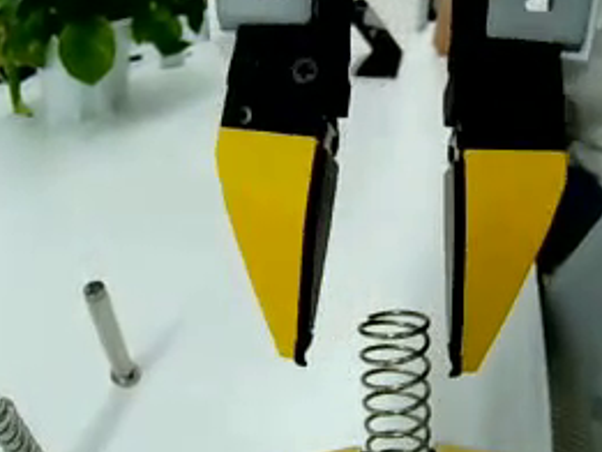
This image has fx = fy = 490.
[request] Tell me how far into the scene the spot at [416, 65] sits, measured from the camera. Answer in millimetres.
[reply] 904
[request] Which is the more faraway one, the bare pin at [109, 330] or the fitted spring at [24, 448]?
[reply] bare pin
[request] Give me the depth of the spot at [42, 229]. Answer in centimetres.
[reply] 38.1
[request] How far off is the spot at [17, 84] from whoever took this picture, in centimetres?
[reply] 60.0
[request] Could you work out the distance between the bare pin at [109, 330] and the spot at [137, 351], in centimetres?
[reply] 4.2
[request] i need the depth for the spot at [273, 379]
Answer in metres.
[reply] 0.245
